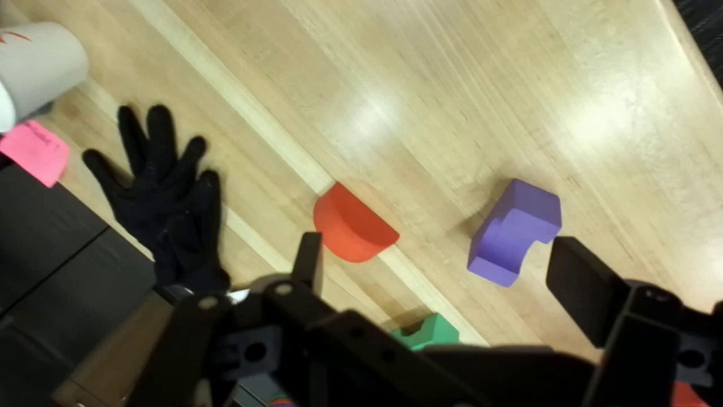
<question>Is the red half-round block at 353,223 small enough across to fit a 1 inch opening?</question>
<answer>Nope.</answer>
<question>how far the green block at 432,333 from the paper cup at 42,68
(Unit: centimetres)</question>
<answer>The direct distance between the green block at 432,333 and the paper cup at 42,68 works out to 42.8 centimetres.</answer>
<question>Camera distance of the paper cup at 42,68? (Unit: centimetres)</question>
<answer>Seen from the camera, the paper cup at 42,68 lies at a depth of 35.1 centimetres.</answer>
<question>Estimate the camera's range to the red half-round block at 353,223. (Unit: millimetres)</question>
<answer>In this image, the depth of the red half-round block at 353,223 is roughly 361 millimetres.</answer>
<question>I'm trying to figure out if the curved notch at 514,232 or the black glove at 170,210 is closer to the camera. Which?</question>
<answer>For the curved notch at 514,232 versus the black glove at 170,210, closer to the camera is the curved notch.</answer>
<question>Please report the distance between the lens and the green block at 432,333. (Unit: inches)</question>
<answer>Measured from the camera, the green block at 432,333 is 16.6 inches away.</answer>
